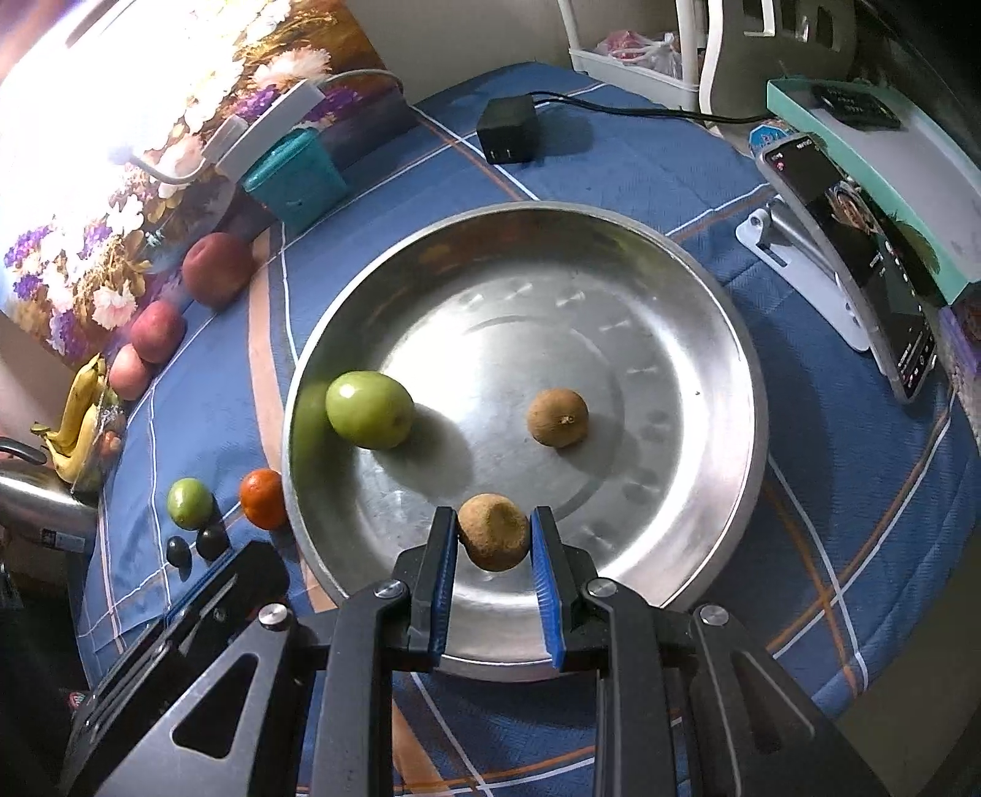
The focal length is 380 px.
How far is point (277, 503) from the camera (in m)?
0.188
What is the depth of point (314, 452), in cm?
18.8
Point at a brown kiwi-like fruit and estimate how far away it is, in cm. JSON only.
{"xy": [495, 537], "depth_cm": 11.5}
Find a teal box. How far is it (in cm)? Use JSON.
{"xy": [298, 181], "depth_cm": 25.8}
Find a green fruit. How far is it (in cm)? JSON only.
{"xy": [369, 408], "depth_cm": 16.7}
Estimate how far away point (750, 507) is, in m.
0.111
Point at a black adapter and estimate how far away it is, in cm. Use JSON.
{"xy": [509, 120], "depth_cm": 21.4}
